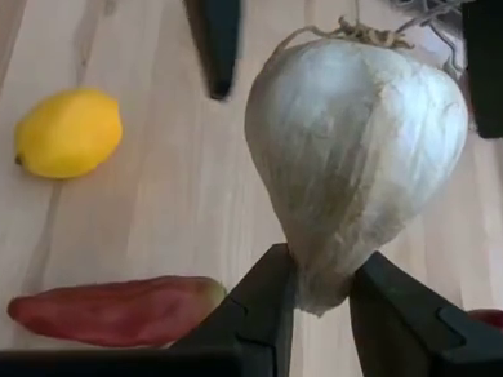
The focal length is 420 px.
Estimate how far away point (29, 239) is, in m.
0.26
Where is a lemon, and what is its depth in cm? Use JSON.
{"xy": [69, 131], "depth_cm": 24.5}
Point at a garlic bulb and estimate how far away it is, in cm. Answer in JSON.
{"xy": [357, 116], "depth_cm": 6.8}
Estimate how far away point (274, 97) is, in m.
0.07
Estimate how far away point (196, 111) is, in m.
0.34
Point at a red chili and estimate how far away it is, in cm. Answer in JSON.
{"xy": [134, 313], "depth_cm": 24.8}
